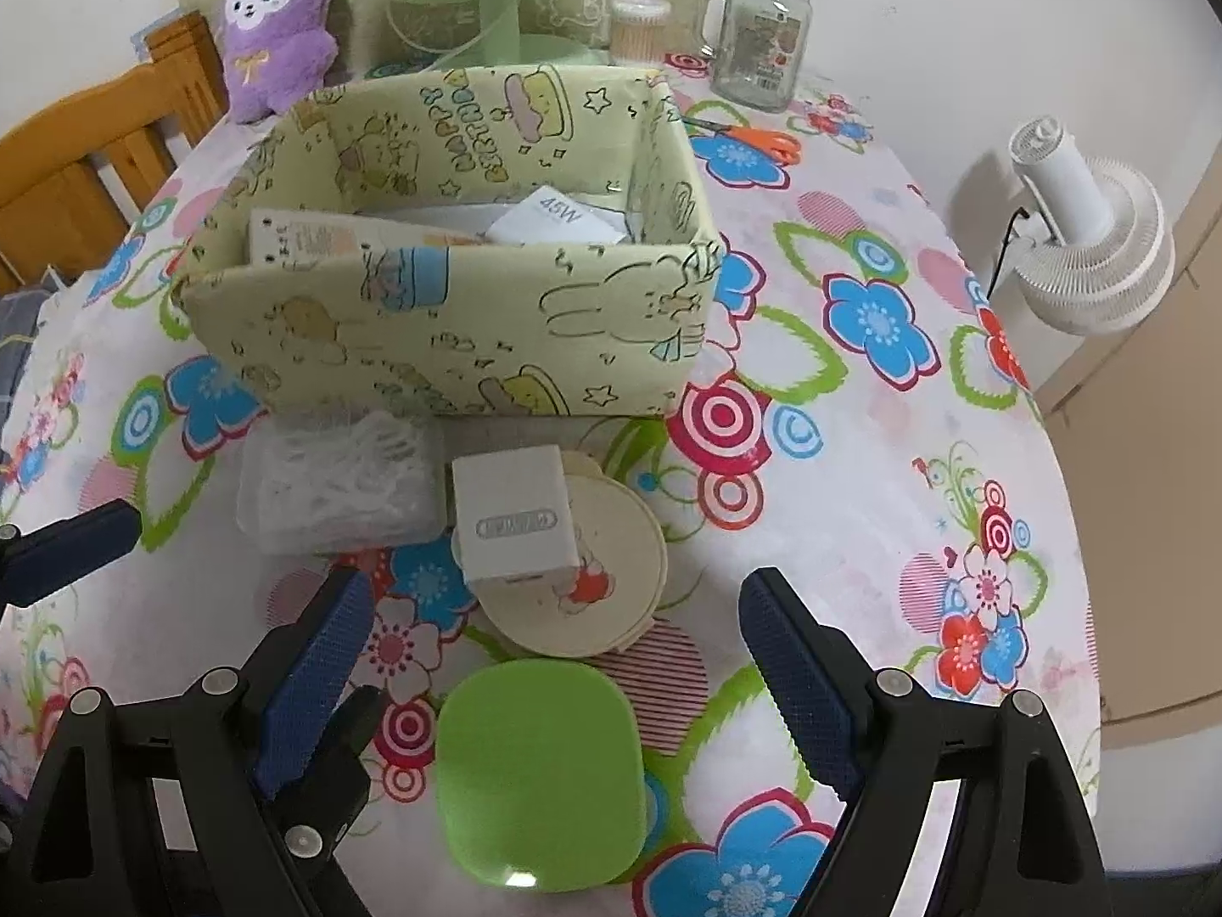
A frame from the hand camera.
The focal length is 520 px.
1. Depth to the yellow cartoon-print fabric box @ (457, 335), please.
Around 17.3 cm.
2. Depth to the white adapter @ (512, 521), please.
Around 17.2 cm.
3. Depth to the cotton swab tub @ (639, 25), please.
Around 36.7 cm.
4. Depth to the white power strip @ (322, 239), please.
Around 19.2 cm.
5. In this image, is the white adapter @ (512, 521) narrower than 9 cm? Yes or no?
Yes
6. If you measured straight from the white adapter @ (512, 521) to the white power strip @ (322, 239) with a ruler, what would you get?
Just about 13.9 cm.
